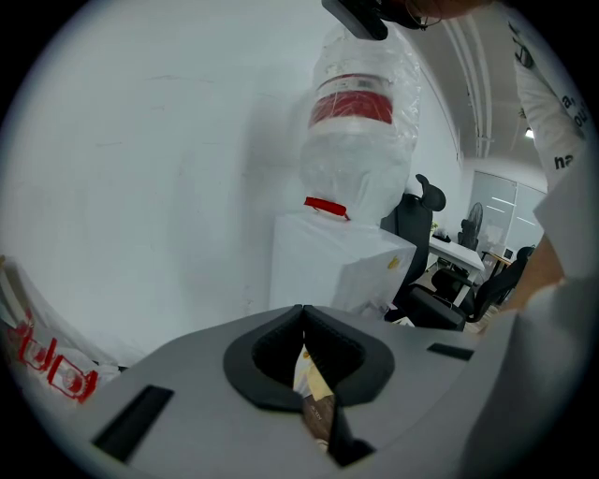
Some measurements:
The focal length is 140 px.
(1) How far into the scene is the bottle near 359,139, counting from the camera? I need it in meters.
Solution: 0.185 meters.
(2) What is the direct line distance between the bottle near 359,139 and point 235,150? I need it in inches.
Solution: 10.5 inches.
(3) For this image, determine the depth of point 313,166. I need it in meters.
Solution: 0.234 meters.
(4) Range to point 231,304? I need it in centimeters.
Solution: 41.3 centimeters.
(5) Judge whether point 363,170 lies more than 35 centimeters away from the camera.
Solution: No.
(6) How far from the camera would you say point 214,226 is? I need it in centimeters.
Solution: 32.0 centimeters.
